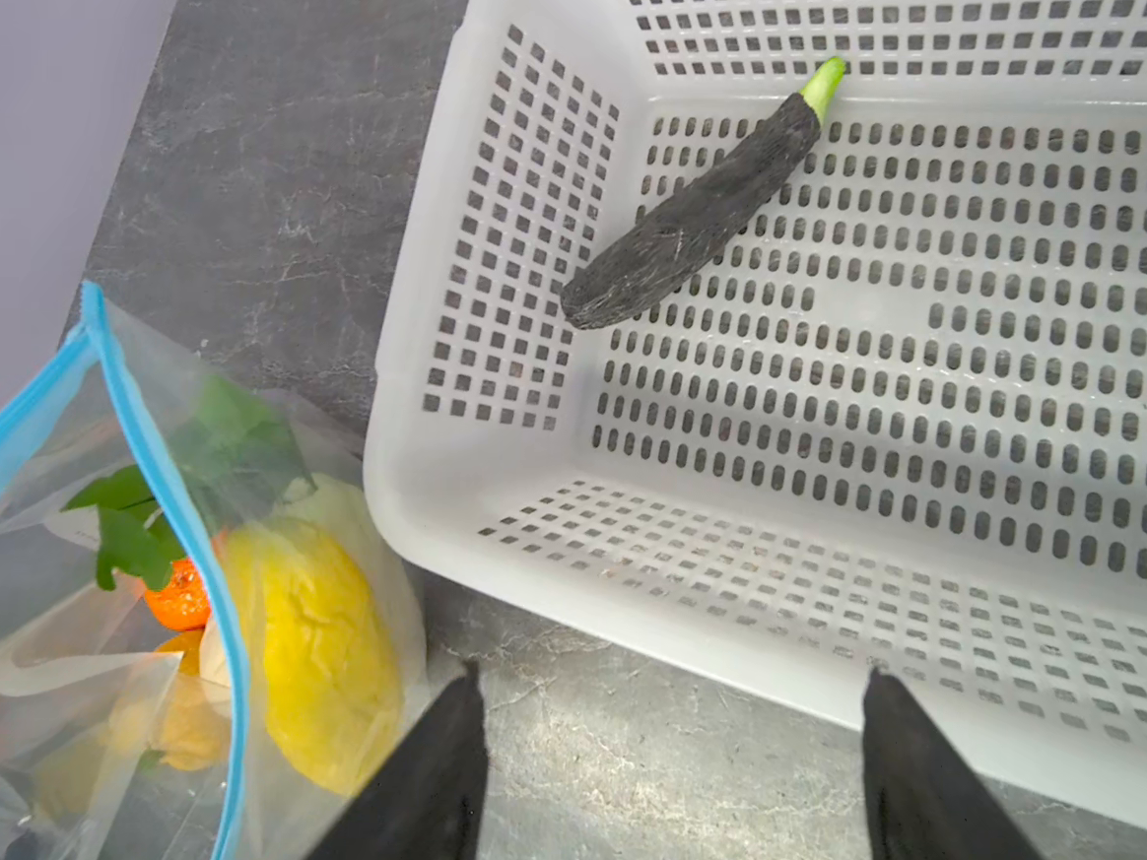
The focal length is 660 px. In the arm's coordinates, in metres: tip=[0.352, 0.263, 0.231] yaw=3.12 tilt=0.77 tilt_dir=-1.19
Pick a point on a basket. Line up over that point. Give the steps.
Basket: pixel (1111, 417)
Where the gripper would land: (828, 574)
Error right in the image ≈ 0.111 m
Error up in the image ≈ 0.056 m
Image right, in the arm's axes = (cos(yaw), sin(yaw)) = (cos(3.12), sin(3.12)) = (-1.000, 0.022)
Image up, in the arm's axes = (-sin(yaw), cos(yaw)) = (-0.022, -1.000)
Move = error right × image right + error up × image up = 0.111 × (-1.000, 0.022) + 0.056 × (-0.022, -1.000) = (-0.112, -0.054) m
Target = tip + move = (0.352, 0.263) + (-0.112, -0.054) = (0.240, 0.209) m
Length of the move = √((-0.112)² + (-0.054)²) = 0.124 m
Lined up before moving (within 0.02 m)? 0.124 ≥ 0.02, so no
